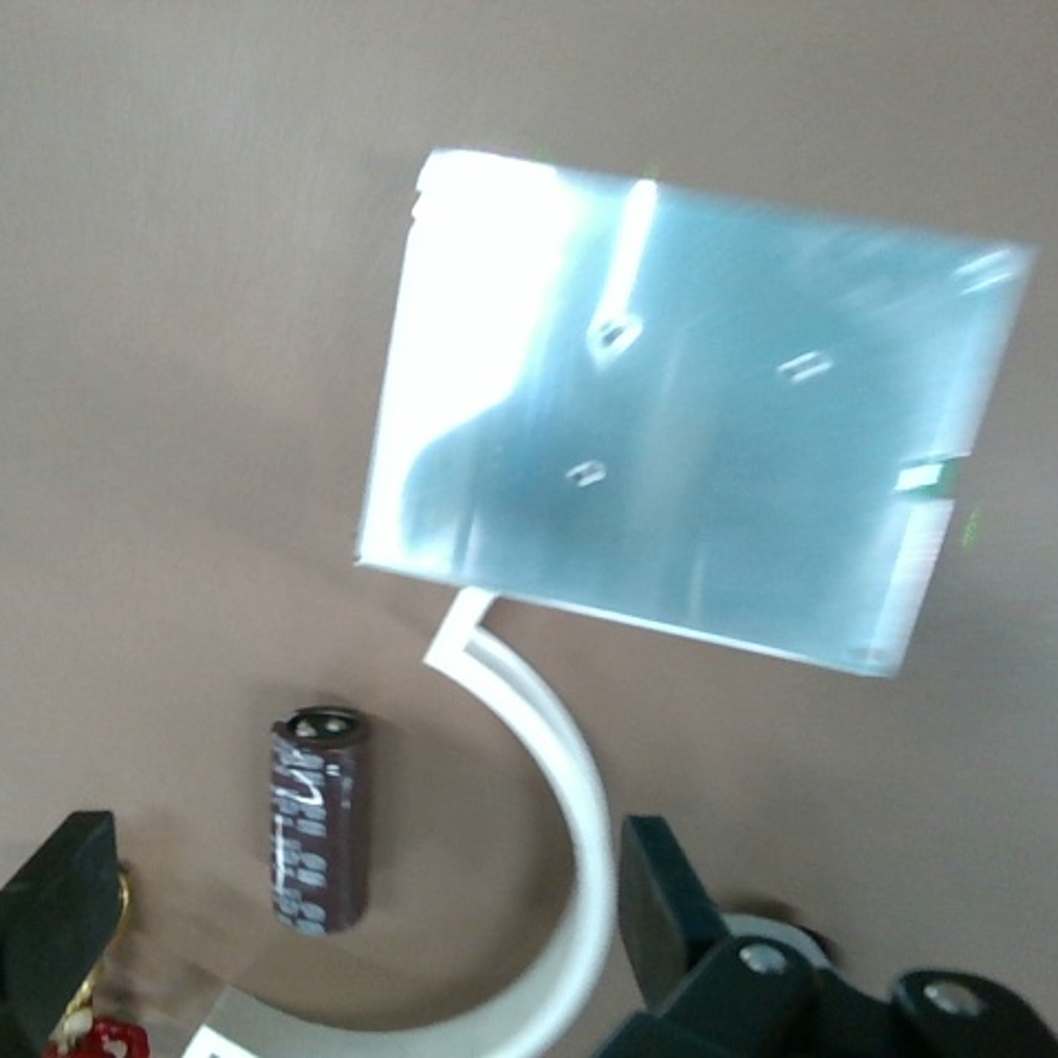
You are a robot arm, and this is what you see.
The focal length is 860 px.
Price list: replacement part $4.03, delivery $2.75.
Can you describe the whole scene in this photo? A shiny, reflective rectangular sheet, a curved white piece and a small dark cylinder with pale markings lie on a plain brownish surface. Black gripper parts show at the bottom corners, with a bit of something red and gold at the lower left.
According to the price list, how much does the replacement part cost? The replacement part costs $4.03.
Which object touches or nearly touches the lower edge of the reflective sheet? The curved white piece
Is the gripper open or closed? The gripper is open, with its black jaws spread apart.
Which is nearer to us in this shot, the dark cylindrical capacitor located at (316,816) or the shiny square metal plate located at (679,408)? shiny square metal plate
